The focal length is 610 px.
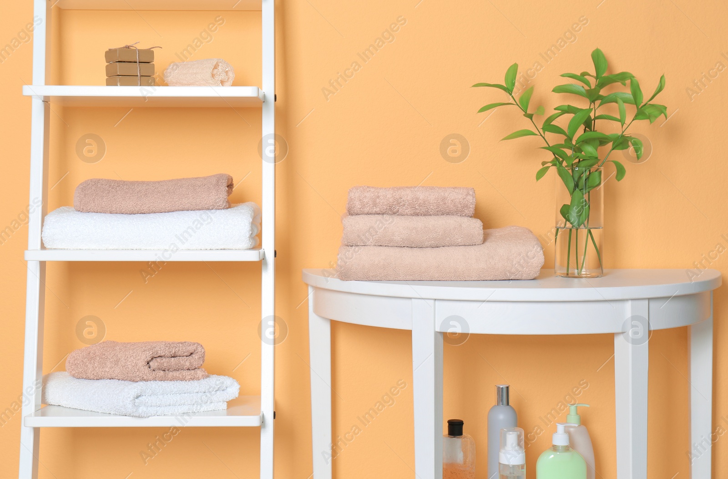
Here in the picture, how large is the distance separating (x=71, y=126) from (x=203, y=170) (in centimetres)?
29

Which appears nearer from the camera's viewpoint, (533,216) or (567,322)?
(567,322)

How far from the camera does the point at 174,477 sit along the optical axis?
1.31m

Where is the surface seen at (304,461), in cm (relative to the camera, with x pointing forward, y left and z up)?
(133, 13, -48)

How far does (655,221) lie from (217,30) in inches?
40.3

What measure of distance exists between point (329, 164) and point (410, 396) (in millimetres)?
531

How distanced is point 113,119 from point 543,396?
3.61 feet

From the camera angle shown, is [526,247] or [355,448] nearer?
[526,247]

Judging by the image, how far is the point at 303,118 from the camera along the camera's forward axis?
4.29 ft

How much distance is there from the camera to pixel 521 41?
1308 mm

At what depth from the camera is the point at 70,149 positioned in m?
1.29

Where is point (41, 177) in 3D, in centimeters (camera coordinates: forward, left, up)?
(115, 61, 12)

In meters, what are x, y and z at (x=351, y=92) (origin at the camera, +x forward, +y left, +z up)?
(1.31, 0.03, 0.31)

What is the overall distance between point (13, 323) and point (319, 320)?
660mm

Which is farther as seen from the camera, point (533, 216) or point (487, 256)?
point (533, 216)

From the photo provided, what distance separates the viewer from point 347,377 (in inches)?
52.4

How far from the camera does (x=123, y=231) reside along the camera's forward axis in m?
1.08

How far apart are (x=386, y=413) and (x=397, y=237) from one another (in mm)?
477

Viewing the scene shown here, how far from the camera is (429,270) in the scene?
1.01 m

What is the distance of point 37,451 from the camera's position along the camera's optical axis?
115 centimetres

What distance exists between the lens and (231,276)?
1305 millimetres
